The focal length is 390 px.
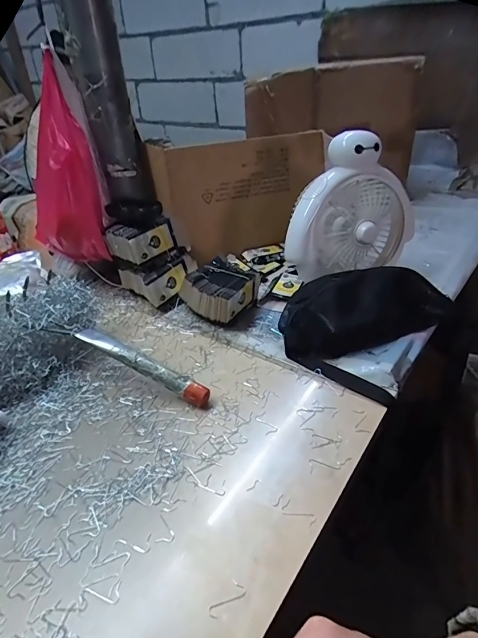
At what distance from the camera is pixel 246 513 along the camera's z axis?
0.395 m

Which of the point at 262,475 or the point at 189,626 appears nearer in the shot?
the point at 189,626

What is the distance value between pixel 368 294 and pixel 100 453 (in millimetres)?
434

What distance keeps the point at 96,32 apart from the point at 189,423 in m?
0.642

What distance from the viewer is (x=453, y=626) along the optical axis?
287 millimetres

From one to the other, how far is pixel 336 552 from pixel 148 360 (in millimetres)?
751

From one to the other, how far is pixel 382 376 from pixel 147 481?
334 mm

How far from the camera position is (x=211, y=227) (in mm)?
843

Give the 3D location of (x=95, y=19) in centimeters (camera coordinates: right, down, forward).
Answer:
(-23.2, -48.4, 63.4)

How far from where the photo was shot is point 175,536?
380 millimetres

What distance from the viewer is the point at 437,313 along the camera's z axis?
612 mm

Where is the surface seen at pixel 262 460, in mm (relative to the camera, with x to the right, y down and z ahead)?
(26, 161, 446)

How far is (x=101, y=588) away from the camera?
1.132 ft

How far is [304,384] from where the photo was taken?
1.799 ft

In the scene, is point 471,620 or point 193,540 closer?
point 471,620

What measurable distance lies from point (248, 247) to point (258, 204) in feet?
0.316

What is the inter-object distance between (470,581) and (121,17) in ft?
9.202

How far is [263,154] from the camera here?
81.5 cm

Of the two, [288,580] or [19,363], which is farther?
[19,363]

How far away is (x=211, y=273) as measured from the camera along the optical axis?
2.283 feet

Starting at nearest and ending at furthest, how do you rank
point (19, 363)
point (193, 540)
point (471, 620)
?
1. point (471, 620)
2. point (193, 540)
3. point (19, 363)

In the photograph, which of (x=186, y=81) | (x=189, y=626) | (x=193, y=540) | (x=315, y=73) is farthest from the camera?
(x=186, y=81)

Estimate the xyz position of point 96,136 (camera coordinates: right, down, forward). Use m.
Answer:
(-0.257, -0.327, 0.703)
